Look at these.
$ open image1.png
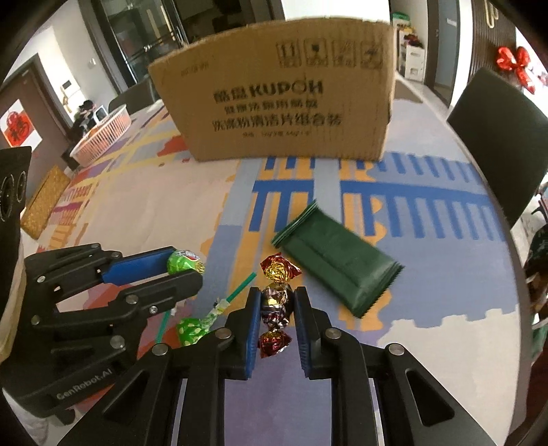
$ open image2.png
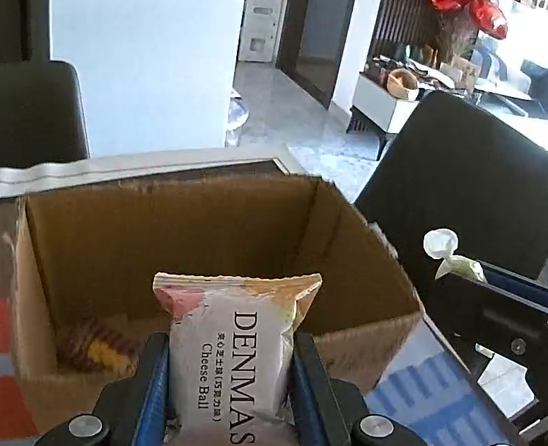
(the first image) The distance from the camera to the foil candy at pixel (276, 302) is 11.0 centimeters.
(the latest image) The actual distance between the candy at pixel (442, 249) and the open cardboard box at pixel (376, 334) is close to 10.6 centimeters.
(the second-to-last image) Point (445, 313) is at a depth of 11.5 centimeters.
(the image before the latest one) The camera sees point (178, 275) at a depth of 11.0 centimeters.
